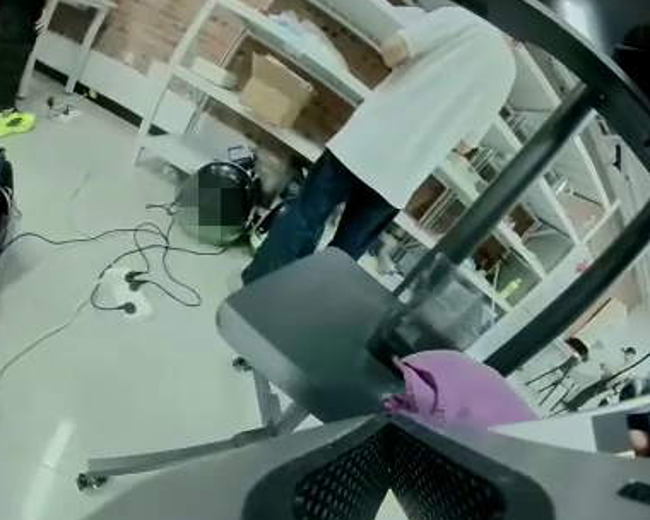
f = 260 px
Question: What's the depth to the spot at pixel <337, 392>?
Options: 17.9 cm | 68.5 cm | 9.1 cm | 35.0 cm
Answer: 17.9 cm

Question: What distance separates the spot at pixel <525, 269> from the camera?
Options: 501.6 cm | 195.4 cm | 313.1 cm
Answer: 195.4 cm

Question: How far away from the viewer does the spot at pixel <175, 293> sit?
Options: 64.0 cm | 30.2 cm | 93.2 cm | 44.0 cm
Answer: 93.2 cm

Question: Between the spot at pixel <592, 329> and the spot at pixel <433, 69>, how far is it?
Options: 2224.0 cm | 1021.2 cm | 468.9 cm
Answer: 468.9 cm

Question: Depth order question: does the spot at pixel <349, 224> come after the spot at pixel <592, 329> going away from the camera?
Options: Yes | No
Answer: No

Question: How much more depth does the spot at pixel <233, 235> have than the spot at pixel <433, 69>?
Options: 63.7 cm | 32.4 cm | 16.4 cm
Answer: 63.7 cm

